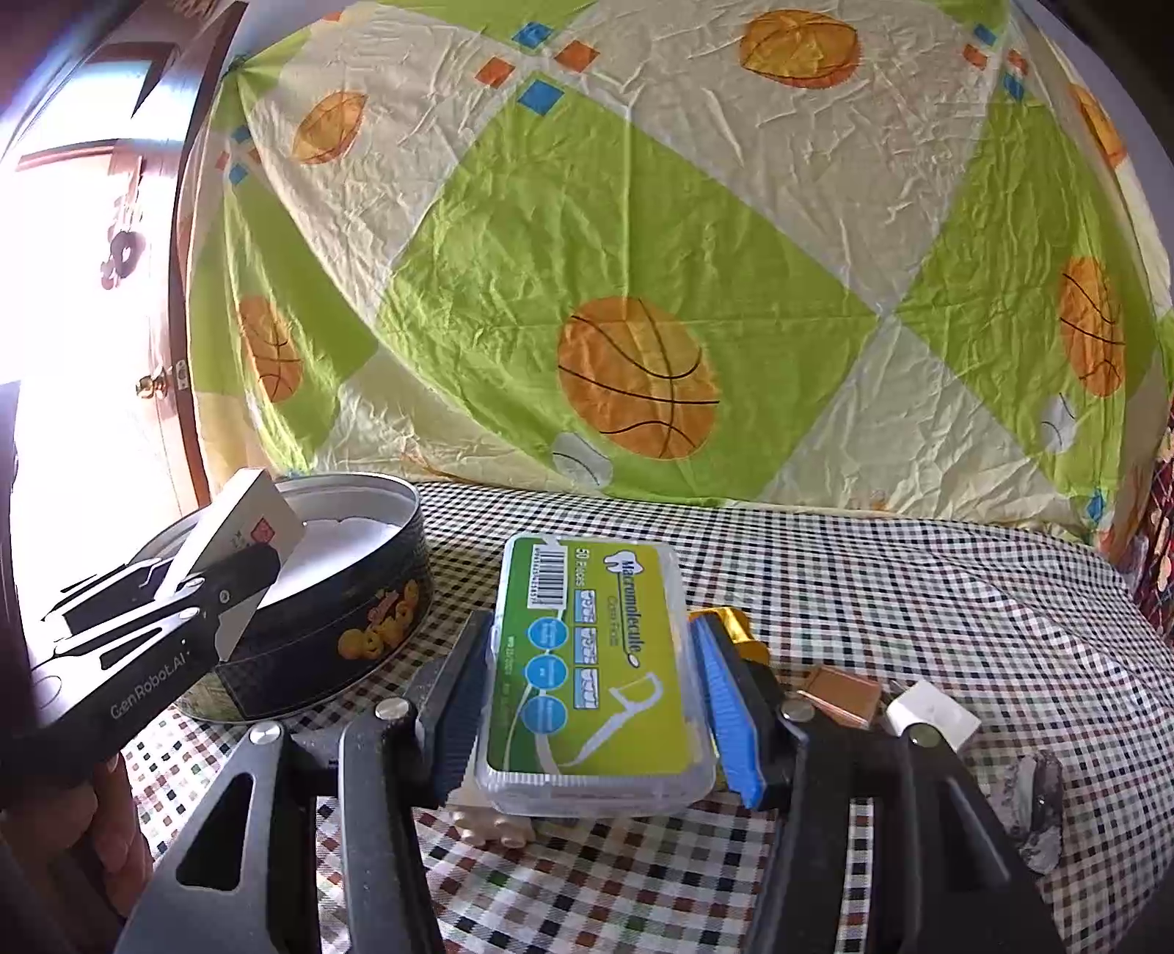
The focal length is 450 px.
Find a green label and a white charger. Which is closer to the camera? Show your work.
Green label: at (585, 684), depth ≈ 9.6 cm
White charger: at (923, 704), depth ≈ 16.5 cm
Comparison: 9.6 < 16.5
Closer: green label
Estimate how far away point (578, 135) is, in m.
0.32
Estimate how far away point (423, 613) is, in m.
0.28
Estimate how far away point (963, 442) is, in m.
0.34
